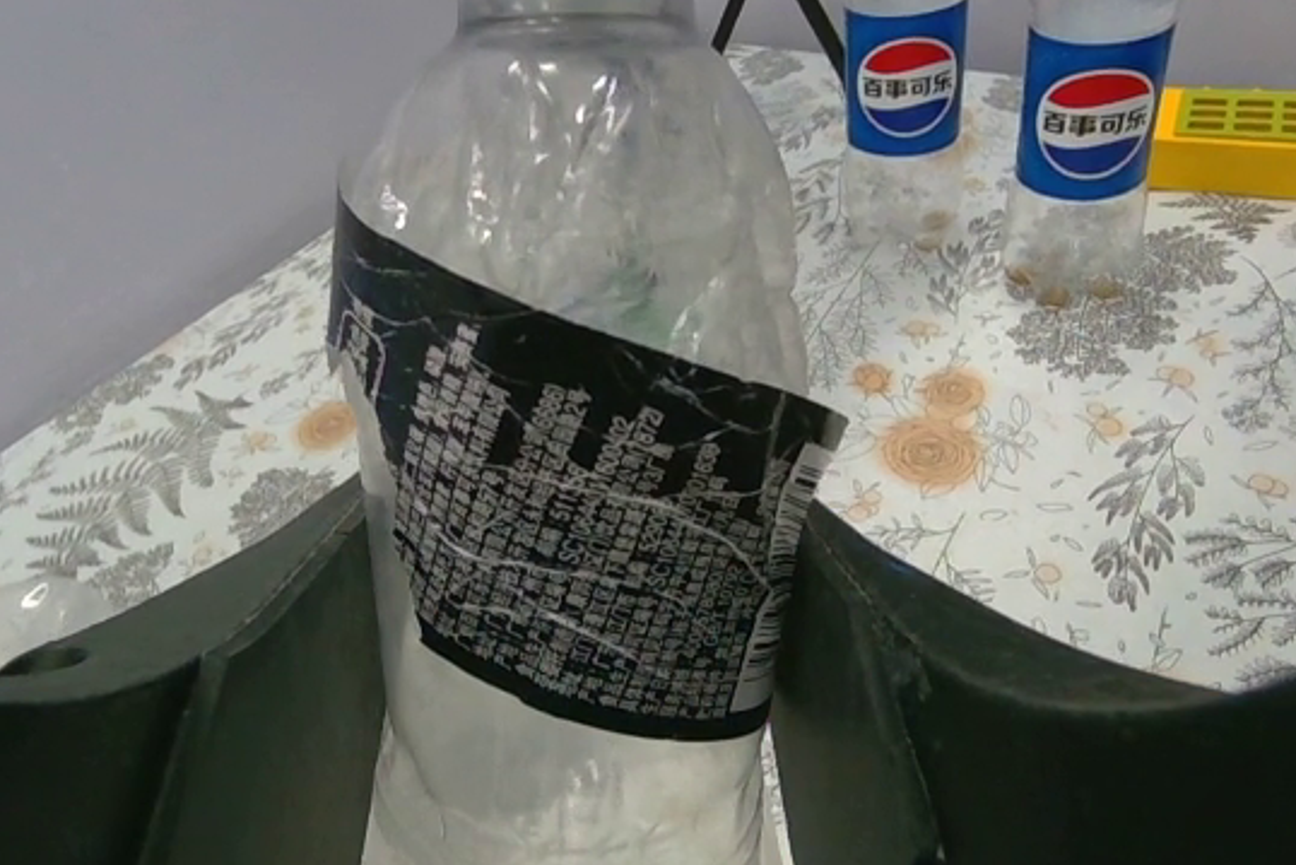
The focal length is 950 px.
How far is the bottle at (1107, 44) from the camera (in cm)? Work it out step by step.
Actual span ≈ 5.6 cm
Opposite edges: (1032, 32), (1167, 55)
Span in pixels = √((1167 − 1032)² + (55 − 32)²) = 137 px
Depth = focal length × actual span ÷ span in pixels = 950 × 5.6 ÷ 137 = 38.8 cm
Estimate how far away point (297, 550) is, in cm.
10.4
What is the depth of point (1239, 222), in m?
0.504
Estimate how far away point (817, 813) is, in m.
0.100
